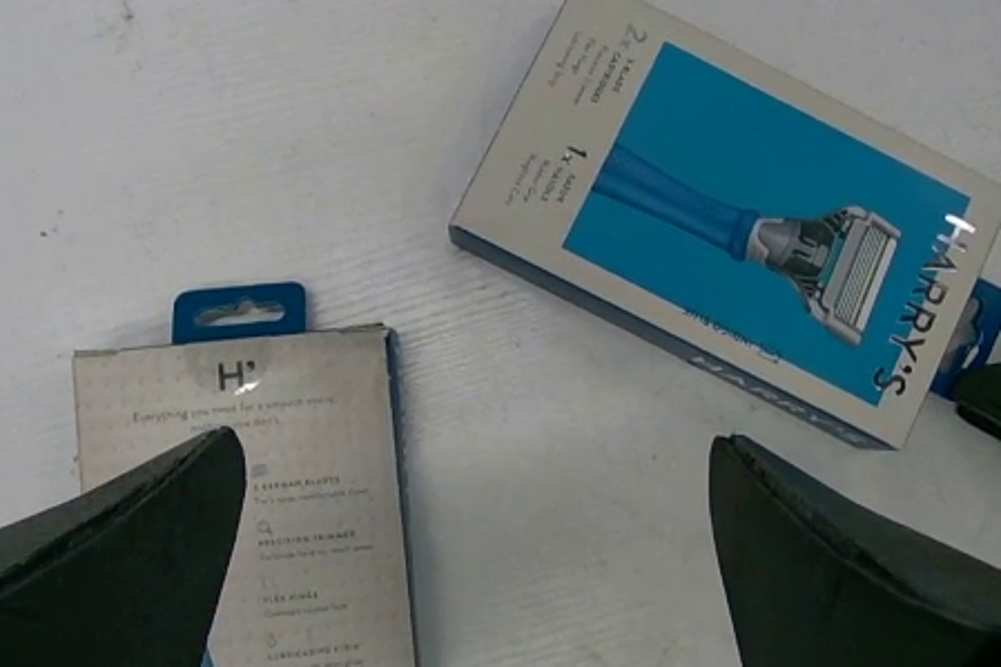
Operator: Quick check: the blue-edged box wider than 21 cm?
Robot: No.
Operator: What is the true length of the blue-edged box, not its size in pixels? Reply in plain English.
Robot: I'd put the blue-edged box at 18.7 cm.
Operator: Estimate depth: the blue-edged box. Reply in plain English.
Robot: Estimated at 32.8 cm.
